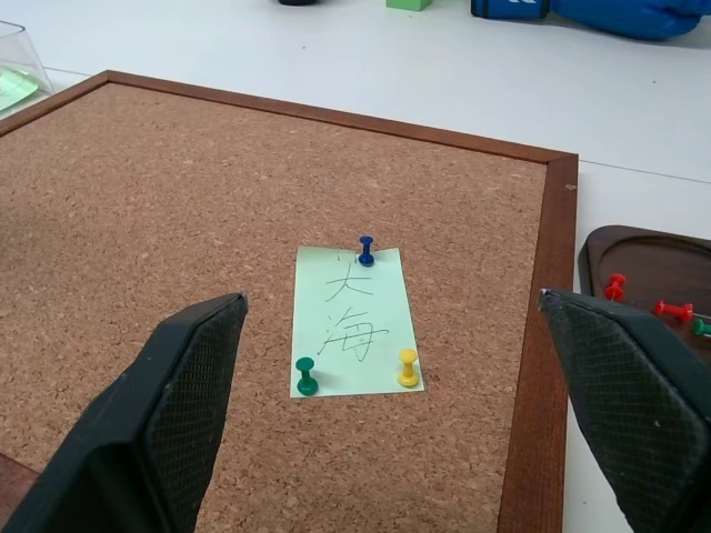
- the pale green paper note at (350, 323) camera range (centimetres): 18.2
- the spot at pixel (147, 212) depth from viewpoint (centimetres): 23.4
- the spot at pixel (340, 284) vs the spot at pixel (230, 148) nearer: spot at pixel (340, 284)
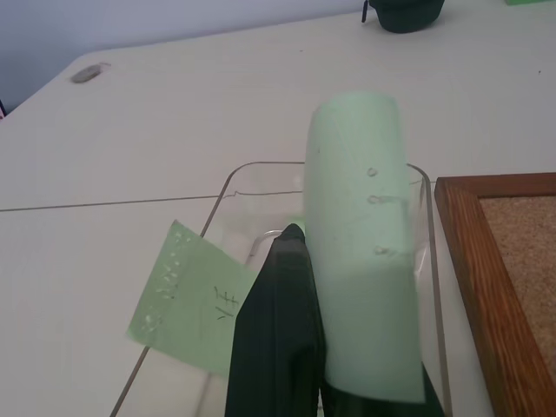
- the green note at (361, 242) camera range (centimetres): 5.9
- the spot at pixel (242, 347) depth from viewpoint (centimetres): 6.4
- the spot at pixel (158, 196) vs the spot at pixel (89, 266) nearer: spot at pixel (89, 266)
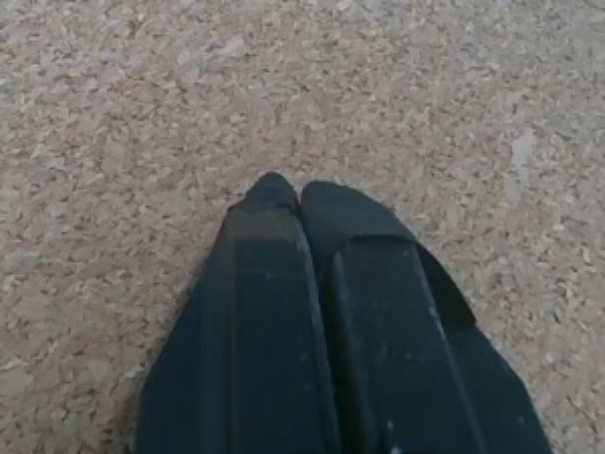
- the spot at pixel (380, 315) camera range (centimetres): 7.2
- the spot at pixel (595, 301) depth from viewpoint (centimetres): 11.0
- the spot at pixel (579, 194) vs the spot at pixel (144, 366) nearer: spot at pixel (144, 366)
